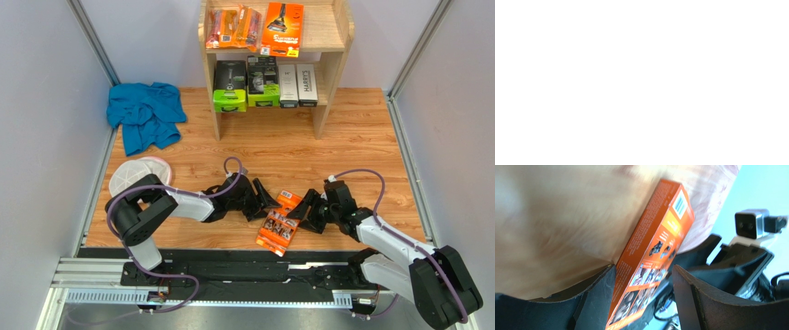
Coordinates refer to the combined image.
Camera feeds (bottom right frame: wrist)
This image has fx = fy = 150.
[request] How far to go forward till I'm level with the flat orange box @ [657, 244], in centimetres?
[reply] 2.2
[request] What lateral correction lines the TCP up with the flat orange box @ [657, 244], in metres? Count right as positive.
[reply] 0.014
